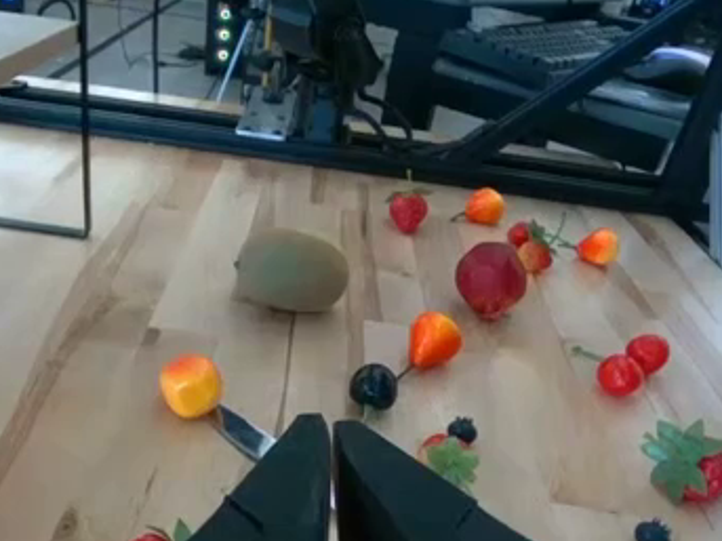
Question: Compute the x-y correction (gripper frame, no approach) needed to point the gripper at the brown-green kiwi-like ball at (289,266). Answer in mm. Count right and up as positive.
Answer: +1, -54

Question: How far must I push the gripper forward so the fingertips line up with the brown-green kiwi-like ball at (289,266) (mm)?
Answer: 314

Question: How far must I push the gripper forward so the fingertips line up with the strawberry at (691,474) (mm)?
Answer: 187

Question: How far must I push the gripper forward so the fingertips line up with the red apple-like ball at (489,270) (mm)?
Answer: 341

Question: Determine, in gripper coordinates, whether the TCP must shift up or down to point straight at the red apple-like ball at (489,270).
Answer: down

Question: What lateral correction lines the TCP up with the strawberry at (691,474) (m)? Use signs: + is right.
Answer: +0.193

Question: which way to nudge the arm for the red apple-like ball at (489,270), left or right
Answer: right

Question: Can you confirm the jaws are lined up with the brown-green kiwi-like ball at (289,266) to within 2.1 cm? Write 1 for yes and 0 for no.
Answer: 0

